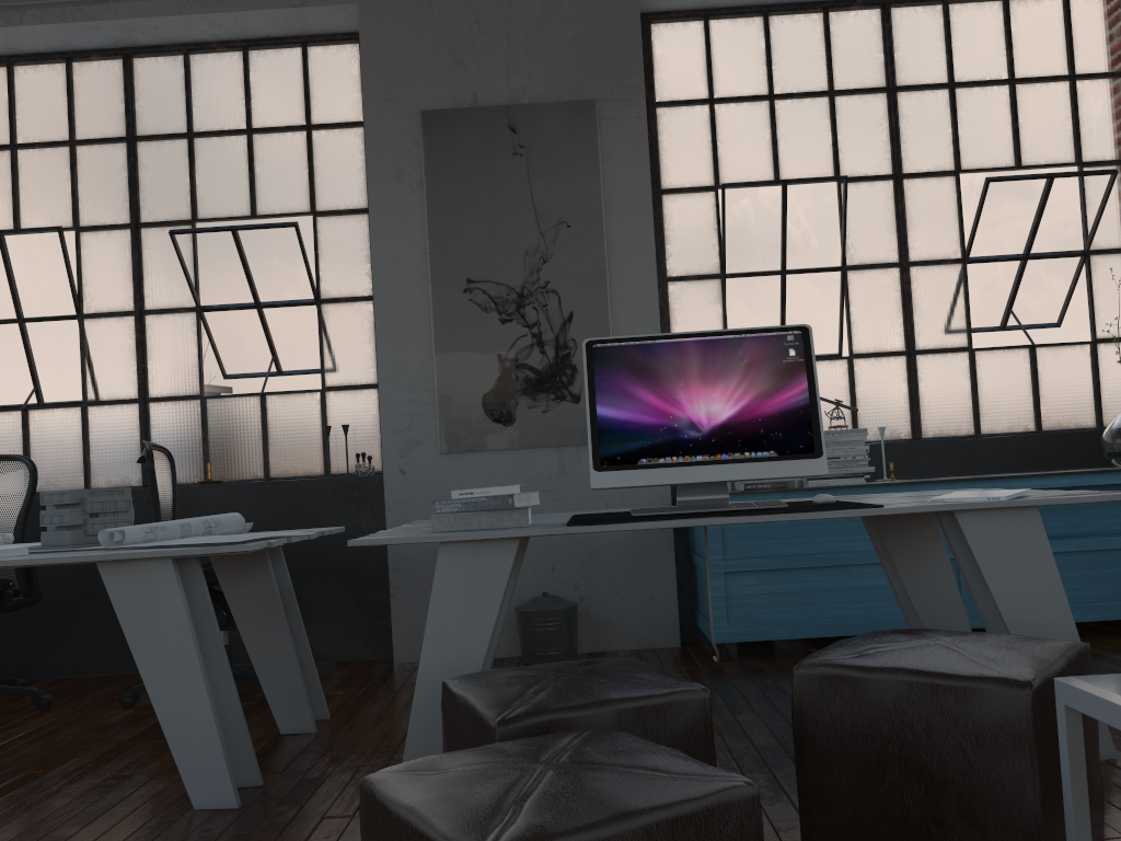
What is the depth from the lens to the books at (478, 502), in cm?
277.7
